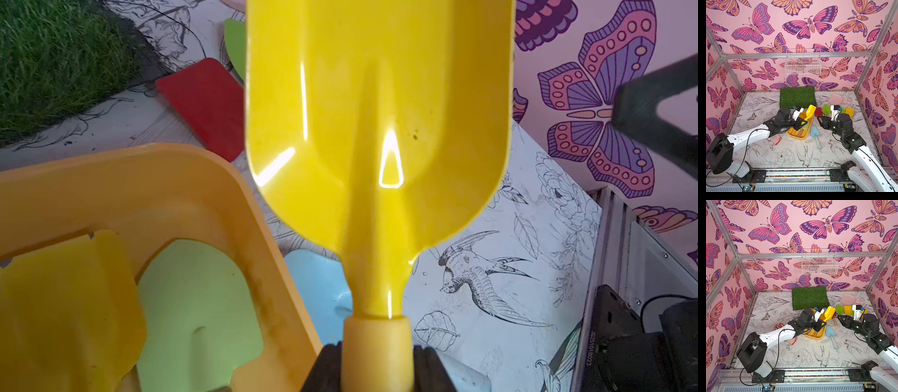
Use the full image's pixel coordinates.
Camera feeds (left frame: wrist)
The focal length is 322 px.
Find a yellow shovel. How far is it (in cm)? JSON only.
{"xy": [379, 74], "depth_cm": 9.3}
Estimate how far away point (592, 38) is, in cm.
46.2
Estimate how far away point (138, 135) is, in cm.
26.4
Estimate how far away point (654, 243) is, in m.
0.53
